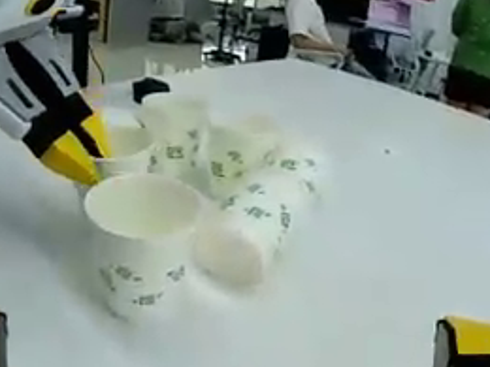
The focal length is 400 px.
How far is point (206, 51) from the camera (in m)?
5.074
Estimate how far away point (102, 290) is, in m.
0.268
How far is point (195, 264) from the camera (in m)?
0.312
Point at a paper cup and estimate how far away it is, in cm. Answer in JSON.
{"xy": [240, 239], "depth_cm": 27.3}
